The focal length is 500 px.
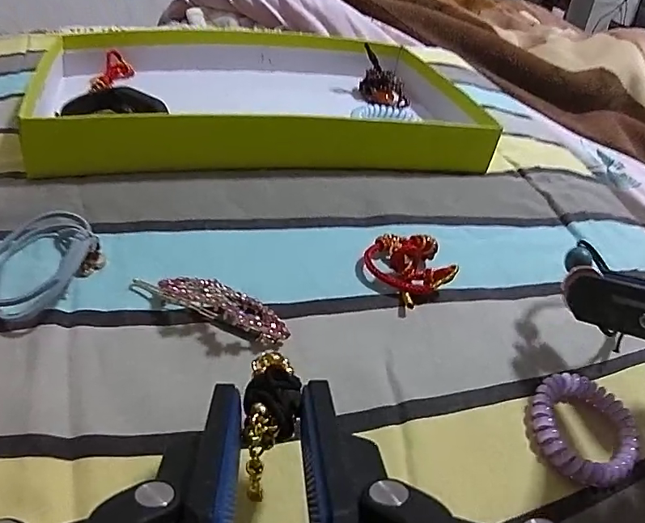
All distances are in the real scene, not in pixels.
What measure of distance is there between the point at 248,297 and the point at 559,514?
14.0cm

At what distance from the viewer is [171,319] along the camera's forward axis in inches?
6.85

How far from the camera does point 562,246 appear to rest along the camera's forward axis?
0.268 m

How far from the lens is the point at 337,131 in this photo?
0.838 feet

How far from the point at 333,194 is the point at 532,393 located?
5.43 inches

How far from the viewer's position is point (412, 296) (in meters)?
0.211

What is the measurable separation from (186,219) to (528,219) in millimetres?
196

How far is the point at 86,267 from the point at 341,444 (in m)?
0.135

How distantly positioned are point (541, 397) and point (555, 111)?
23.99 inches

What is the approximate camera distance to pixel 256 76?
35.9cm

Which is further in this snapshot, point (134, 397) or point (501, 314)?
point (501, 314)

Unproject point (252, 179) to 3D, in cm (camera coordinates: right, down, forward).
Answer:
(-3.6, -4.2, 25.1)

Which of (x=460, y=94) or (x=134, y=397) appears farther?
(x=460, y=94)

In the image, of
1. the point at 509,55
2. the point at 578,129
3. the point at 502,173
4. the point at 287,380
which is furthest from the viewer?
the point at 509,55

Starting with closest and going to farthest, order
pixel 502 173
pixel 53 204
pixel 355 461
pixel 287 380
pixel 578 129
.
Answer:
pixel 355 461, pixel 287 380, pixel 53 204, pixel 502 173, pixel 578 129

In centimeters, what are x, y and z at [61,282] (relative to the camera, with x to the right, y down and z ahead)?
(-9.2, 0.7, 15.9)

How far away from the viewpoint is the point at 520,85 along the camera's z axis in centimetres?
68.5

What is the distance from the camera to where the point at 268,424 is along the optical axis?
0.404ft

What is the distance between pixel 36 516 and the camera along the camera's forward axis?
4.26 inches

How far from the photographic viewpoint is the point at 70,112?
0.818ft

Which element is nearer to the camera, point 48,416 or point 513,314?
point 48,416

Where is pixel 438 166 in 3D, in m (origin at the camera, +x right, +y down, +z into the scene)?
(0.071, -0.058, 0.295)

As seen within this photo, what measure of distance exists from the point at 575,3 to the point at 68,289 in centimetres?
249.8
